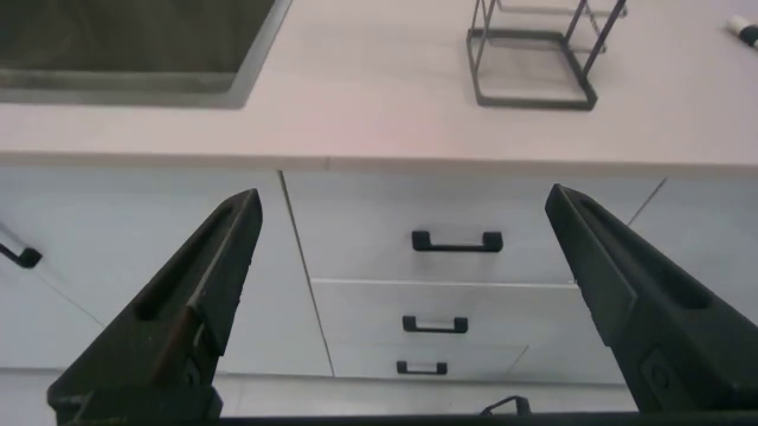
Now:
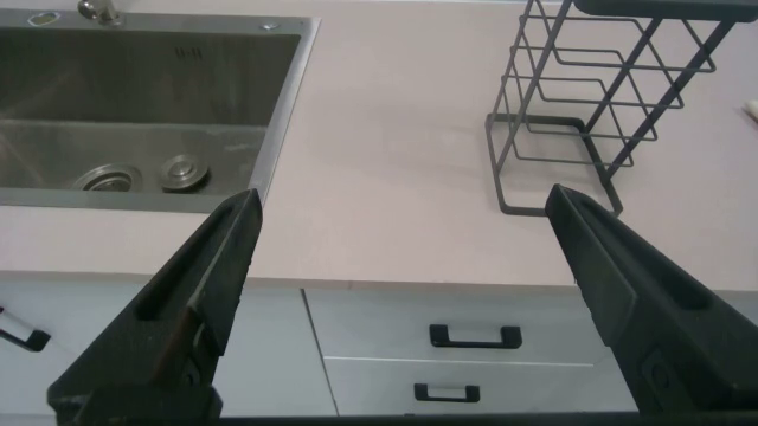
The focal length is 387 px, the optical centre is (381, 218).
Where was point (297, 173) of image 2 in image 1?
[280, 77]
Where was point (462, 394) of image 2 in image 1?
[450, 326]
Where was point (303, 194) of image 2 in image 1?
[285, 93]
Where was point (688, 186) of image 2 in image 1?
[666, 87]
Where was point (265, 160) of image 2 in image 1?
[249, 67]
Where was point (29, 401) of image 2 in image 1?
[25, 349]
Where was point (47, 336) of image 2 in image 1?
[39, 255]
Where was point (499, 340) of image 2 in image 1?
[481, 243]
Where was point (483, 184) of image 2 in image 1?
[462, 84]
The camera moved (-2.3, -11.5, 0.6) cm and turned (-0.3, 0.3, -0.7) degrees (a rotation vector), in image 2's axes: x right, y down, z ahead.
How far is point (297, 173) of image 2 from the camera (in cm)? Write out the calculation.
Same point in image 1: (280, 77)
Lens distortion: small
With the camera's turn undone = (280, 77) rotated by (0.3, -0.3, 0.7) degrees = (279, 73)
Shift in y = 73 - 173 = -100 px
Pixels from centre = 73 - 218 = -145 px
Depth = (focal length * move down - pixels from centre * move ahead) / shift = (387 * (-11.5) - (-145) * 0.6) / (-100) = (-4450.5 - (-87)) / (-100) = -4363.5 / (-100) = 43.6 cm
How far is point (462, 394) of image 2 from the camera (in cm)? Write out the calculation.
Same point in image 1: (450, 326)
Lens distortion: small
With the camera's turn undone = (450, 326) rotated by (0.3, -0.3, 0.7) degrees = (447, 325)
Shift in y = 325 - 394 = -69 px
Pixels from centre = 325 - 218 = 107 px
Depth = (focal length * move down - pixels from centre * move ahead) / shift = (387 * (-11.5) - 107 * 0.6) / (-69) = (-4450.5 - 64.2) / (-69) = -4514.7 / (-69) = 65.4 cm
